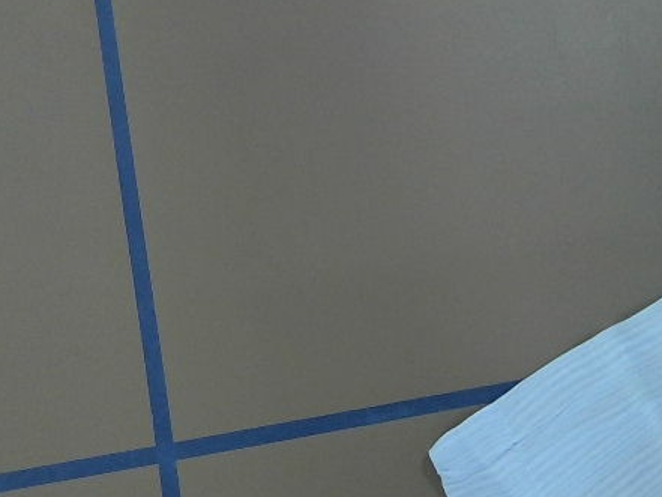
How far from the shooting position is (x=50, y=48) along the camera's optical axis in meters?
0.425

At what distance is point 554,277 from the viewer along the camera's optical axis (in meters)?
0.427

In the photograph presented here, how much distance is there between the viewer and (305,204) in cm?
42.1

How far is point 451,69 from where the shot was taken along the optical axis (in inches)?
17.65

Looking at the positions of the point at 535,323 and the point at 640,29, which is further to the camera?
the point at 640,29

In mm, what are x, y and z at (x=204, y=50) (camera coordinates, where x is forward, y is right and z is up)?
(435, -78, 122)

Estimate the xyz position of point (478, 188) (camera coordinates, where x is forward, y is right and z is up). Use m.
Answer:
(0.434, 0.090, 0.037)

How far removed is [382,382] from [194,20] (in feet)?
0.818

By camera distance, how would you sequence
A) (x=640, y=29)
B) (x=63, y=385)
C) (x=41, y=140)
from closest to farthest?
(x=63, y=385) → (x=41, y=140) → (x=640, y=29)

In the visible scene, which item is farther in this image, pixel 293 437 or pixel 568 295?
pixel 568 295

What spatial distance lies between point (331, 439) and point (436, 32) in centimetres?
26.1

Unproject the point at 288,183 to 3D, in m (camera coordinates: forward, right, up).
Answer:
(0.423, -0.025, 0.039)

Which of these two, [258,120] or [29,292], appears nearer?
[29,292]

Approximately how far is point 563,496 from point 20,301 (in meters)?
0.331

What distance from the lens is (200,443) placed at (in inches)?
15.23

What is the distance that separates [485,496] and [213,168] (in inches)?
9.76

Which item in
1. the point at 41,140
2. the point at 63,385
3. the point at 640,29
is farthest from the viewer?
the point at 640,29

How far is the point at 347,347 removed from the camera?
1.333 feet

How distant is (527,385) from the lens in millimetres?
411

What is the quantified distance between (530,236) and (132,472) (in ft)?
0.891

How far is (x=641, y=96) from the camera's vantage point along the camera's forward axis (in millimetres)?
458

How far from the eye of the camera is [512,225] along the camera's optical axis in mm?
431
